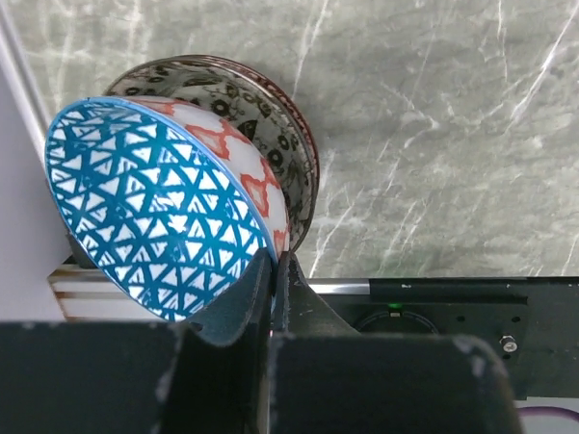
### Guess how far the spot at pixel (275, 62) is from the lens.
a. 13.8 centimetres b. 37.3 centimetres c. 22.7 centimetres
c

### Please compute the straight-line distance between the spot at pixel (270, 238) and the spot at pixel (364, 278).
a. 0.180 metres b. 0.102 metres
a

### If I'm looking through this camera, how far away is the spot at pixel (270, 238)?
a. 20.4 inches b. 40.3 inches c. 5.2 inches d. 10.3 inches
c

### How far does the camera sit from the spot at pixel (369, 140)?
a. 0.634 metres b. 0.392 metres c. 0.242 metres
c

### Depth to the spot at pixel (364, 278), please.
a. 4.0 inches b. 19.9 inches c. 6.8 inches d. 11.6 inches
d

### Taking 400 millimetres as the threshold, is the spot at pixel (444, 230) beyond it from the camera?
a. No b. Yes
a

